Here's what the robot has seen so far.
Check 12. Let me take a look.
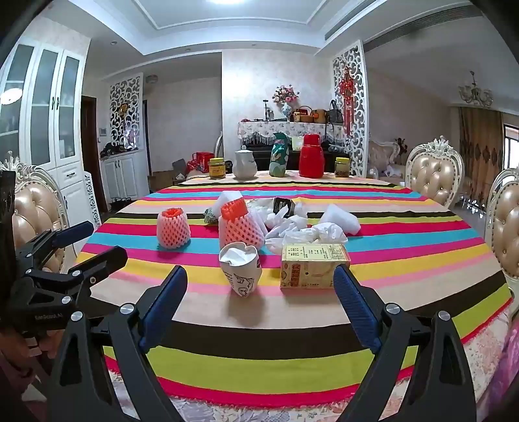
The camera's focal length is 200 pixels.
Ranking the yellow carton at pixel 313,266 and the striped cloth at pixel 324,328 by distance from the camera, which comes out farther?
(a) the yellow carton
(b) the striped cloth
(a) the yellow carton
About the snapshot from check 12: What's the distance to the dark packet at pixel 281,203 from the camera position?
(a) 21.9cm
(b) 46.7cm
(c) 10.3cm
(b) 46.7cm
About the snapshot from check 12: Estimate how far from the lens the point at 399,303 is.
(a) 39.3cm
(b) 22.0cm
(b) 22.0cm
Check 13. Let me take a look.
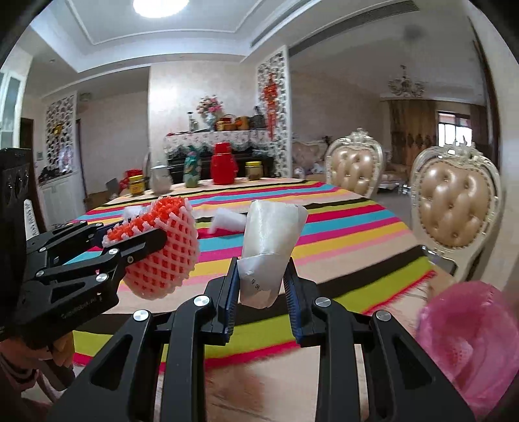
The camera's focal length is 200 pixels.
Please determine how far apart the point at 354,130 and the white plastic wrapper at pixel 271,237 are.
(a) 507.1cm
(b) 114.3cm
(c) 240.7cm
(a) 507.1cm
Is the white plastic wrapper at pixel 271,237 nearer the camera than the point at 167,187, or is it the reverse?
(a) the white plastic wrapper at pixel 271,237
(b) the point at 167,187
(a) the white plastic wrapper at pixel 271,237
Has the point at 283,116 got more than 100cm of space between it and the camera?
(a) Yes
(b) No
(a) Yes
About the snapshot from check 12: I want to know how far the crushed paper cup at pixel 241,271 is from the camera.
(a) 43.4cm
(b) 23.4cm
(b) 23.4cm
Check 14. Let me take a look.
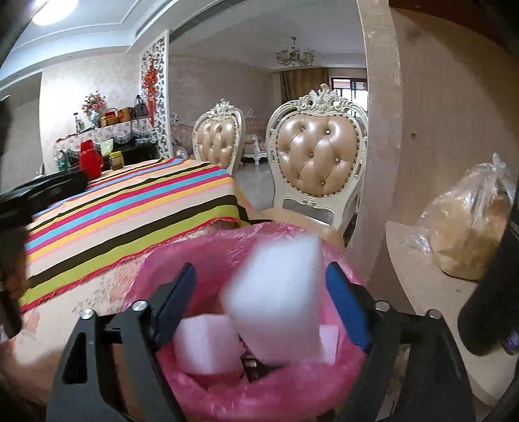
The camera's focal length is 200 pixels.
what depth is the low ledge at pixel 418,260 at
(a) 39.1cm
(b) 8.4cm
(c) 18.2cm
(c) 18.2cm
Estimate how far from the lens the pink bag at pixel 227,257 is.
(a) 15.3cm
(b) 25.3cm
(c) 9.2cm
(b) 25.3cm
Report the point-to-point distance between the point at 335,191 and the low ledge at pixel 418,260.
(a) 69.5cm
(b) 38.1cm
(a) 69.5cm
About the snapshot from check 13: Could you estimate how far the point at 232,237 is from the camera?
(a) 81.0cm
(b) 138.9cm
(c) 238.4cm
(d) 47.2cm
(d) 47.2cm
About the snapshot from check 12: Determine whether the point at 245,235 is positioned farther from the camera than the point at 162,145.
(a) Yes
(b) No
(b) No
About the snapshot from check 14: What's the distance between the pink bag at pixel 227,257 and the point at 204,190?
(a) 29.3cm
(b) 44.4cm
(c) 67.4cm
(a) 29.3cm
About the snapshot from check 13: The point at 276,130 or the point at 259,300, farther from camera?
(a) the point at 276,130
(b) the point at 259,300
(a) the point at 276,130
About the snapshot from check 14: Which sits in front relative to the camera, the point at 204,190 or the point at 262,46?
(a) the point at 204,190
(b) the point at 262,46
(a) the point at 204,190
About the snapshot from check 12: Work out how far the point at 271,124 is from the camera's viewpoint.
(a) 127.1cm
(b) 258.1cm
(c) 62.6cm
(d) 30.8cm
(b) 258.1cm
